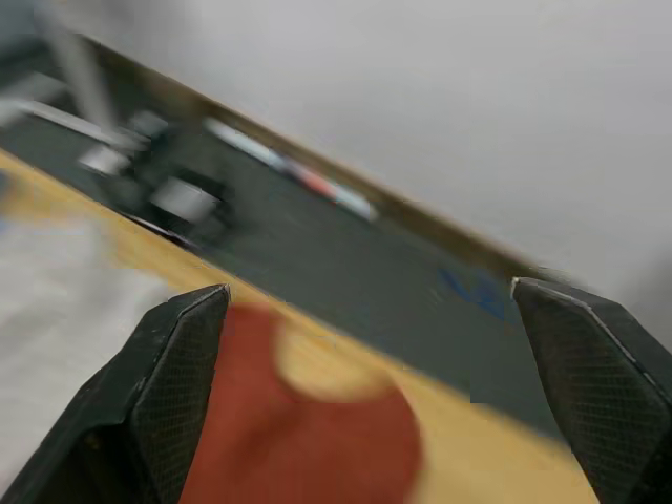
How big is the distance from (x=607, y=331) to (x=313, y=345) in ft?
0.810

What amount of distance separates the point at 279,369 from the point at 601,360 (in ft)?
0.798

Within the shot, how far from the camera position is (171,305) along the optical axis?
0.265 ft

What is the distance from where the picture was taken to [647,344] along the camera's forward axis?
0.065m

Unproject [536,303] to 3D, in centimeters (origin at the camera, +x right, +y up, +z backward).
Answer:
(4.5, -1.3, -9.3)

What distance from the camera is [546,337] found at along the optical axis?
0.088 metres

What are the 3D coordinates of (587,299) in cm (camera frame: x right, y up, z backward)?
(4.9, -1.0, -7.9)

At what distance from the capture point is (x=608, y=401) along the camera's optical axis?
0.068 m

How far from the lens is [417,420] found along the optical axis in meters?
0.273

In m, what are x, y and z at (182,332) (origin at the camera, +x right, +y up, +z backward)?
(-0.028, -0.015, -0.073)

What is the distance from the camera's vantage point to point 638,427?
61 mm

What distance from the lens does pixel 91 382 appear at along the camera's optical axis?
6.2 centimetres

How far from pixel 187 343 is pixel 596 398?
74mm

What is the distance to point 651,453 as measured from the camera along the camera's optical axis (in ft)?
0.195

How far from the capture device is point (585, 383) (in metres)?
0.074

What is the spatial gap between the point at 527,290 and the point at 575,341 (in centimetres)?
2.2
